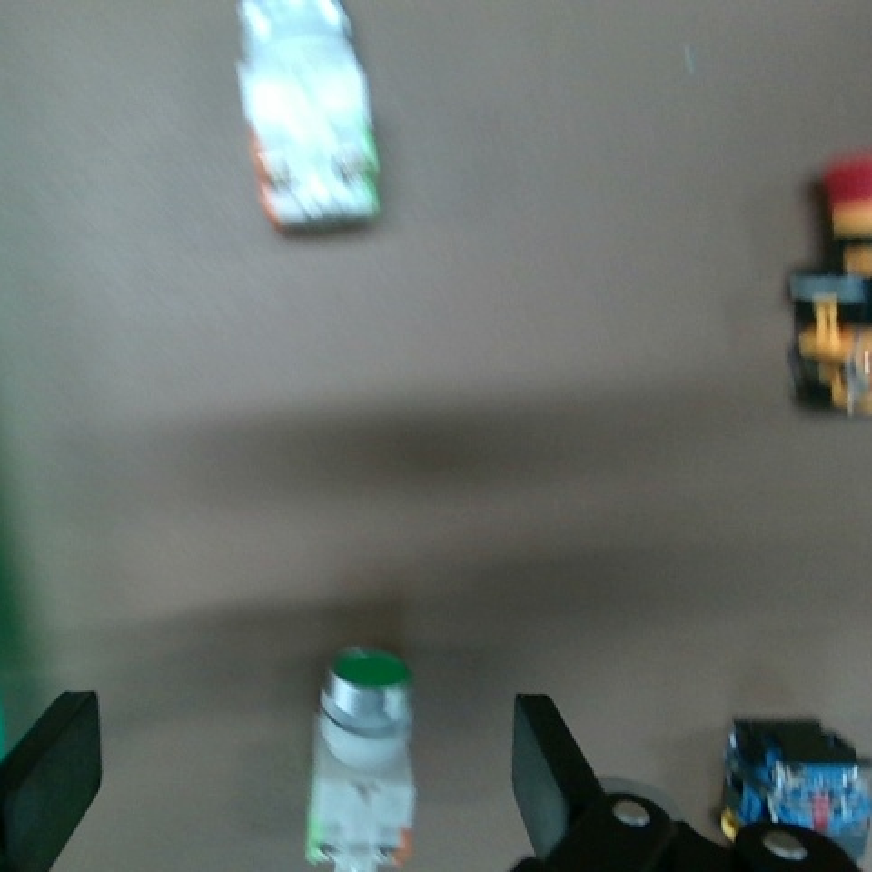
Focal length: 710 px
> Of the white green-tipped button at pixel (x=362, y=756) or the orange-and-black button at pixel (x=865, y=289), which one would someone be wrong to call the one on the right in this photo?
the white green-tipped button
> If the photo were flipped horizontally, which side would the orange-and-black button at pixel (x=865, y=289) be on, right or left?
left
